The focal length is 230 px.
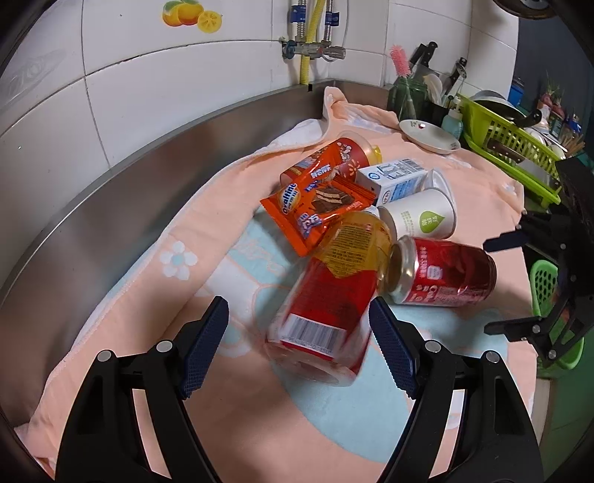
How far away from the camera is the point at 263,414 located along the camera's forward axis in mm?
139

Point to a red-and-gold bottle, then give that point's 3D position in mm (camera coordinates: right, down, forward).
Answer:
[327,297], at (18, 37, 143)

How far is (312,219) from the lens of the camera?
22.1 cm

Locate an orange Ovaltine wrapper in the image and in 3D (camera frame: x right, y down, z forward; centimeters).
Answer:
[316,204], at (1.7, -3.5, 22.5)

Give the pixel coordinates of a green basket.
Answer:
(546,282)

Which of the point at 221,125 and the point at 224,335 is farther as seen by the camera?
the point at 221,125

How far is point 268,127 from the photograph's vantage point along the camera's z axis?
0.375 meters

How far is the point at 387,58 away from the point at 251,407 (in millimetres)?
789

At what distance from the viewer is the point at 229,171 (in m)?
0.291

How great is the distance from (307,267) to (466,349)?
0.190 metres

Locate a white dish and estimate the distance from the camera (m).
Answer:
[431,136], 0.535 m

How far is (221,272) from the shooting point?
0.231 meters

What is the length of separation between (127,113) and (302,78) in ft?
1.347

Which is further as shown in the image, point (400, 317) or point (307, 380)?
point (400, 317)

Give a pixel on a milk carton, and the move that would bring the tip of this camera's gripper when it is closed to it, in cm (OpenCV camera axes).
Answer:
(394,180), offset (11.3, -10.4, 11.6)

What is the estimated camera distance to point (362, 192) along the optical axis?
0.795 ft

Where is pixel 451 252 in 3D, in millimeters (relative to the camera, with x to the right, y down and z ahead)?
(139, 11, 175)

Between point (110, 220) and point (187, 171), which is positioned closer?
point (110, 220)

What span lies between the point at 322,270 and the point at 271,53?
0.401 metres

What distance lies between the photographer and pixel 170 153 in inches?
8.56

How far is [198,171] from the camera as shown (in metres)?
0.267

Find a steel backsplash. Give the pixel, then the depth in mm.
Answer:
(130, 178), 180 mm

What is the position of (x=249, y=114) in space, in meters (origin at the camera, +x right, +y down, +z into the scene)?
(-0.077, -0.197, 0.315)
